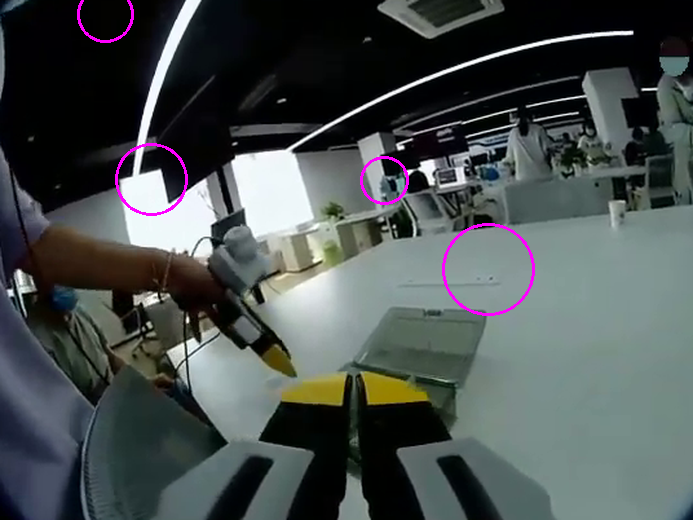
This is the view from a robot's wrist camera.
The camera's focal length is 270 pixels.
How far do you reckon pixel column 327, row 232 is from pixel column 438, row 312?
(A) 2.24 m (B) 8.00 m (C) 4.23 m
(C)
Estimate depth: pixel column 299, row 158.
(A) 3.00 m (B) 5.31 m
(B)
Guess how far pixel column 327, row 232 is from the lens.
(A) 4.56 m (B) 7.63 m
(A)
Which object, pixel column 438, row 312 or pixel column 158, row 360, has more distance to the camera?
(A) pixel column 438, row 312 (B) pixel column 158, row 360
(B)
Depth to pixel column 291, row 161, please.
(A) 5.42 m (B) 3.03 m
(A)
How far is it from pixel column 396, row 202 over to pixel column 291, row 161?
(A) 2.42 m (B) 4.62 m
(A)
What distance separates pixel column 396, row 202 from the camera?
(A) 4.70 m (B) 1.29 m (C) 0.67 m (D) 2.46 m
(A)
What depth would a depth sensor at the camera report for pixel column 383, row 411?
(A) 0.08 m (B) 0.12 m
(A)
